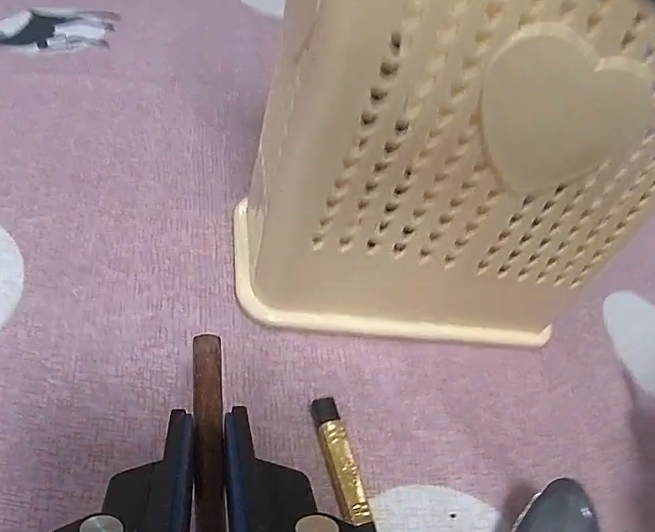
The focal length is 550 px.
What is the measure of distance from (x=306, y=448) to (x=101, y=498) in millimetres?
60

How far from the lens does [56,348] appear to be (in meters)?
0.148

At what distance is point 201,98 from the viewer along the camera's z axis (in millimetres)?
265

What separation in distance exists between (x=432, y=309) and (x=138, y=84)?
186 mm

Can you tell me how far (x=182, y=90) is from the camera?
26.6cm

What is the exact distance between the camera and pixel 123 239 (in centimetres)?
18.5

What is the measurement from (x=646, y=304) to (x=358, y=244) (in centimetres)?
20.7

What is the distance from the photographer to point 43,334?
0.150 m

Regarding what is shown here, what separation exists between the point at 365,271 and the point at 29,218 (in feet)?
0.400

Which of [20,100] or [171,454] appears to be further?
[20,100]

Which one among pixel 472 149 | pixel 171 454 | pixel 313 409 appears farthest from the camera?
pixel 313 409

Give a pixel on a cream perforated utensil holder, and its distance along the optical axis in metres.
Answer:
(466,116), 0.127 metres

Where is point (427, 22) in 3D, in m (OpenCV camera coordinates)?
(0.023, -0.051, 0.107)

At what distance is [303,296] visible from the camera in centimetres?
17.6

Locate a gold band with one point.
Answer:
(342, 455)

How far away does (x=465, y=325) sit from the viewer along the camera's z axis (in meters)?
0.200

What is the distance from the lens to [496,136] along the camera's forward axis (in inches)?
5.20

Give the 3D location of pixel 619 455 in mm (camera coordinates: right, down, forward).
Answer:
(123, 73, 191)

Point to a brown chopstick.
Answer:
(208, 383)

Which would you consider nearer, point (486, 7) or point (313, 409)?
point (486, 7)
